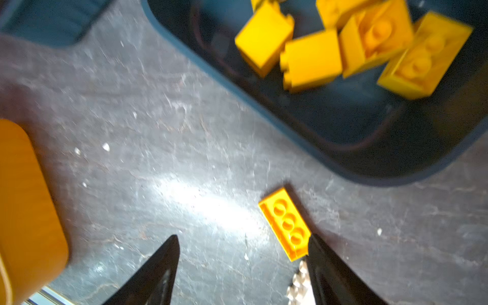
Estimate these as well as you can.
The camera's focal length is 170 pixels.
### How far must you still advance to be level with the white lego?
2.4cm more.

### how far in front of the tool tip is the yellow brick at pixel x=310, y=64, along the approach
8.8cm forward.

### How do I reposition the tool tip sideways and up or down so it's aimed at the white lego?
Jog 5.6cm right and 10.0cm down.

### wrist cam says up or down from the gripper's centerline for the yellow brick at pixel x=310, y=64?
Up, in the camera frame.

### how far left or right do the fingers have to go to be in line with the yellow brick at pixel x=310, y=64
It comes to 5.8cm right.

